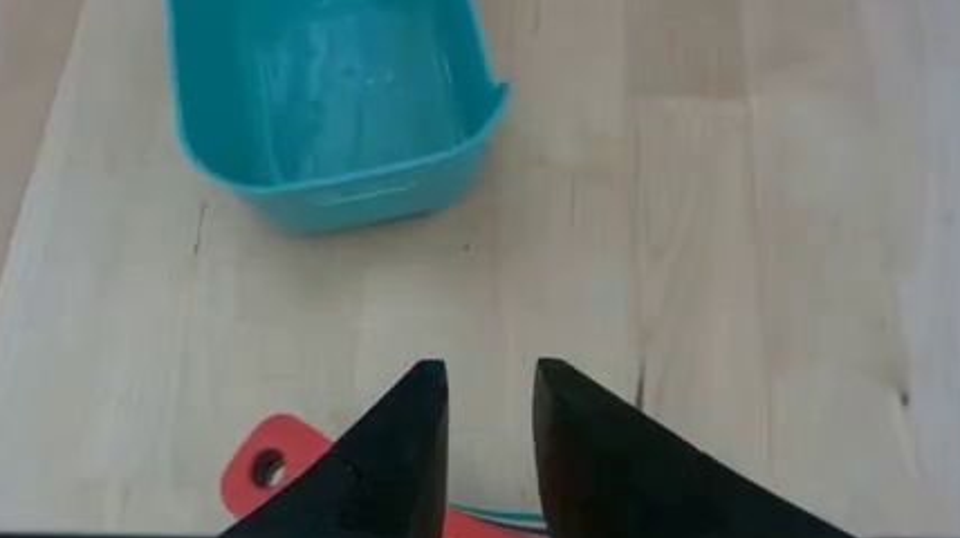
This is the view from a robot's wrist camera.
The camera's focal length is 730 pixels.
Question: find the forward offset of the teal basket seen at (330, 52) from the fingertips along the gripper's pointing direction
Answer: 217 millimeters

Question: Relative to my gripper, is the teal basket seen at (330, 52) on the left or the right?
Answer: left

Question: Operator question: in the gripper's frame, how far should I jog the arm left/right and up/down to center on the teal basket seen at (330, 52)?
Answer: 48 millimeters left and 34 millimeters up

